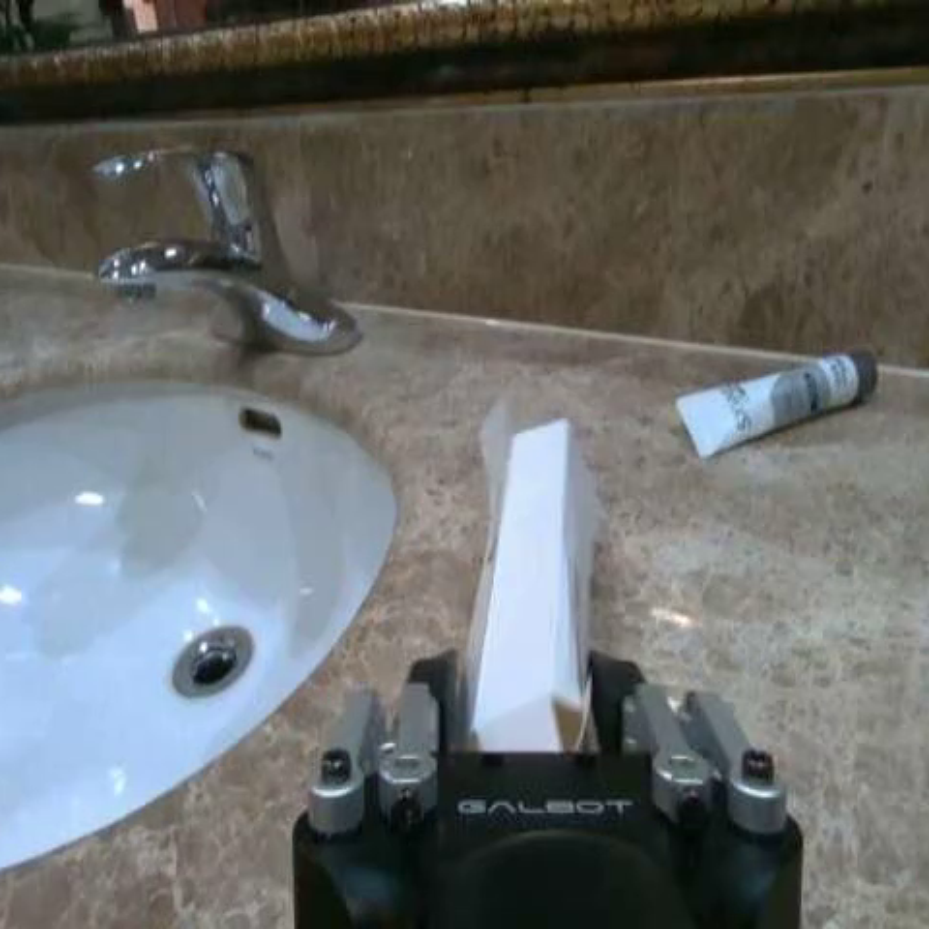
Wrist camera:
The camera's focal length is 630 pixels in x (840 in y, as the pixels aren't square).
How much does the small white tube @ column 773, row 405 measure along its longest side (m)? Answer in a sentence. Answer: Tip to tip, the small white tube @ column 773, row 405 measures about 0.117 m.
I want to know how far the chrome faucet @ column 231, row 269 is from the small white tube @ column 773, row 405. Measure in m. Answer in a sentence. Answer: The Euclidean distance from the chrome faucet @ column 231, row 269 to the small white tube @ column 773, row 405 measures 0.380 m.
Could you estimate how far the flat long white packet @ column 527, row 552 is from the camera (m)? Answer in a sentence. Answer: The flat long white packet @ column 527, row 552 is at a depth of 0.235 m.
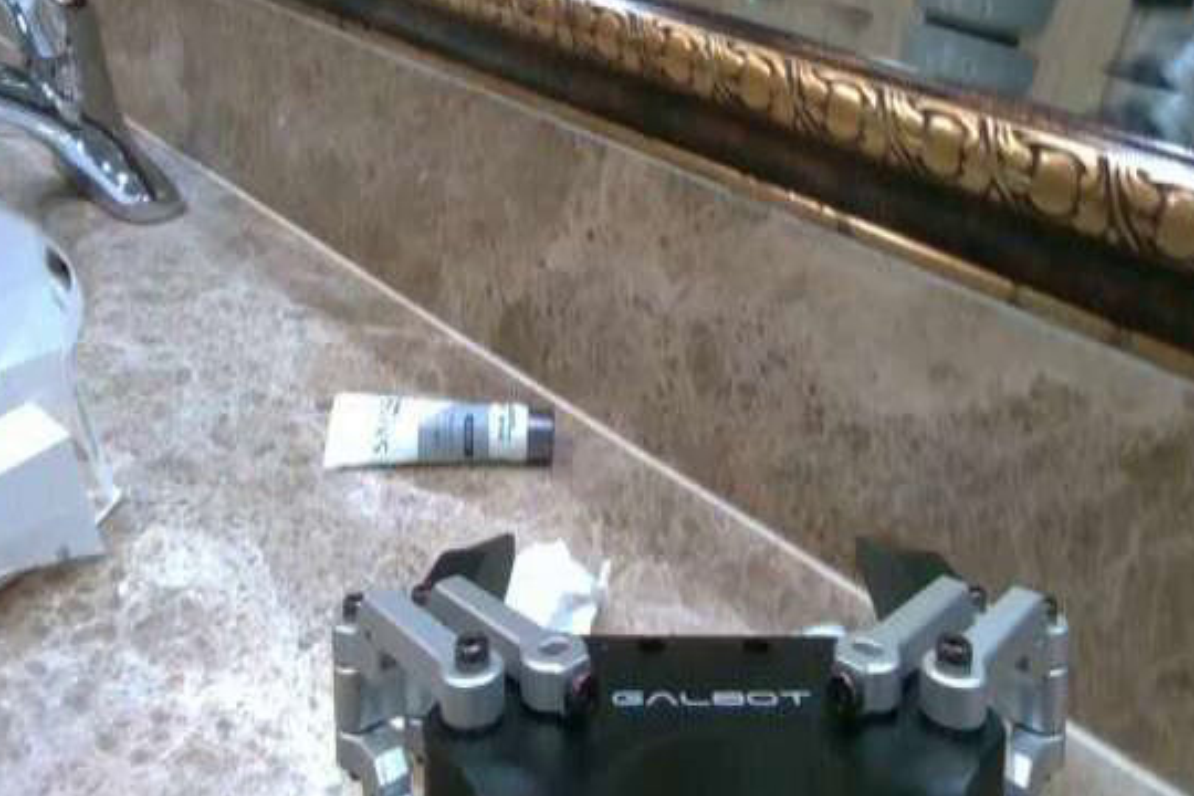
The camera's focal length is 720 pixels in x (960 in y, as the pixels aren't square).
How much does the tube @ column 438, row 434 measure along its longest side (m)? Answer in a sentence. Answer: Tip to tip, the tube @ column 438, row 434 measures about 0.118 m.
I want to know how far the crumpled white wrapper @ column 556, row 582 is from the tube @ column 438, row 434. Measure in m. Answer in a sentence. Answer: The Euclidean distance from the crumpled white wrapper @ column 556, row 582 to the tube @ column 438, row 434 measures 0.095 m.
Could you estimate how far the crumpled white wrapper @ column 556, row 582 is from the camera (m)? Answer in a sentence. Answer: The crumpled white wrapper @ column 556, row 582 is at a depth of 0.315 m.
